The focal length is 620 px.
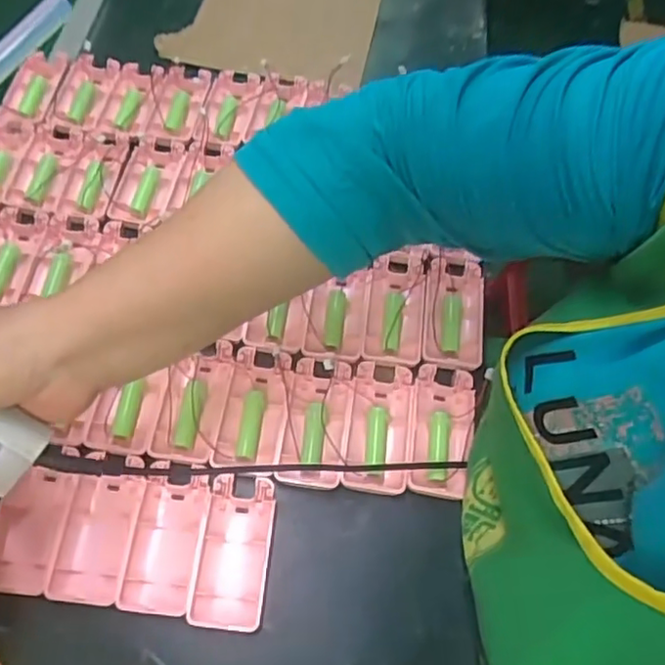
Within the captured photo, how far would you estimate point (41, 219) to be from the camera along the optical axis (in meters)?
0.527

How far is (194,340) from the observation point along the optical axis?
1.145ft

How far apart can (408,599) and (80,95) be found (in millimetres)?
557

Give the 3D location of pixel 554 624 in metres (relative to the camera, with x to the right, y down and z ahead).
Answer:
(0.098, 0.130, 0.279)

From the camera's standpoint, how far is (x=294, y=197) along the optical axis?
0.338 m

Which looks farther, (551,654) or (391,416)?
(391,416)

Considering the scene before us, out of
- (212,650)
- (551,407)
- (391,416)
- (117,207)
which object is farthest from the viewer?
(117,207)

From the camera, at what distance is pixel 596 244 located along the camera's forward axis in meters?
0.307

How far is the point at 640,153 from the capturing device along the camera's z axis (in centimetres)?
26.2

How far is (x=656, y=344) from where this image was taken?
259 mm

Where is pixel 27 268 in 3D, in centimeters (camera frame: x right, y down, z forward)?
(-24.7, -5.2, 50.0)

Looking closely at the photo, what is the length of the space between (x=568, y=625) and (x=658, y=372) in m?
0.115

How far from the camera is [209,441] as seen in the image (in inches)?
17.13

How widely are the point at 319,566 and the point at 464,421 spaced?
0.144 metres

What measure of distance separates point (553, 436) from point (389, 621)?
174mm

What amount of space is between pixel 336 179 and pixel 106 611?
0.296m

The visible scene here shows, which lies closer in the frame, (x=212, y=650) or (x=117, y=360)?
(x=117, y=360)

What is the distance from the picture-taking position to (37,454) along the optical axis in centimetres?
33.3

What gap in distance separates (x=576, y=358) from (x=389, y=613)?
0.210 metres

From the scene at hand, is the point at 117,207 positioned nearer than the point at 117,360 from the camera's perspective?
No

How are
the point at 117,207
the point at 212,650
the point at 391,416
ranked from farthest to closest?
the point at 117,207
the point at 391,416
the point at 212,650

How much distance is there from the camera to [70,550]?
402mm

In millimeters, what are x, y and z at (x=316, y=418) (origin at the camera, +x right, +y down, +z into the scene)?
(-12, 61, 446)
